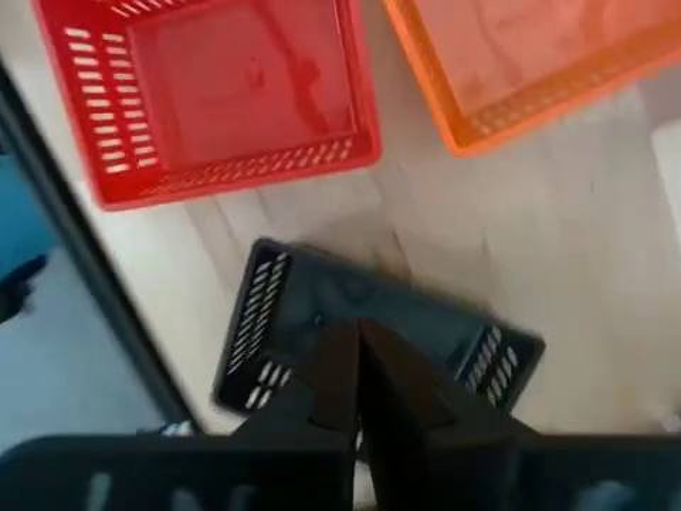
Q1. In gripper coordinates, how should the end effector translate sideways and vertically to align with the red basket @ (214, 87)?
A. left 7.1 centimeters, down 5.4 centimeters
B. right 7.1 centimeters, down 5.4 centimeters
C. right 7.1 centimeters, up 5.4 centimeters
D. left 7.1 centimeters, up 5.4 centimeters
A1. D

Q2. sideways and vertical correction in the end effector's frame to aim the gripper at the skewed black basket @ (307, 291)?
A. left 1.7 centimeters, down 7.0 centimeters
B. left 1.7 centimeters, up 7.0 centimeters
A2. A

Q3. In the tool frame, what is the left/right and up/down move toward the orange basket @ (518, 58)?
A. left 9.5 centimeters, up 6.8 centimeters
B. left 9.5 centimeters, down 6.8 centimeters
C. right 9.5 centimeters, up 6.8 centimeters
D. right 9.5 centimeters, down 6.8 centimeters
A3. C

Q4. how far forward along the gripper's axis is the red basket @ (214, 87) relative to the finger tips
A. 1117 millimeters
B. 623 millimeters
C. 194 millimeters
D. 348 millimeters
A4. C

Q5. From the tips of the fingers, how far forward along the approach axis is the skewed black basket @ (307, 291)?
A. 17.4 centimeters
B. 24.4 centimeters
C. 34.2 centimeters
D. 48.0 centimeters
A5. A

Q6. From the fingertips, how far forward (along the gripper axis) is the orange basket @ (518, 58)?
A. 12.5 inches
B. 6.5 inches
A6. B

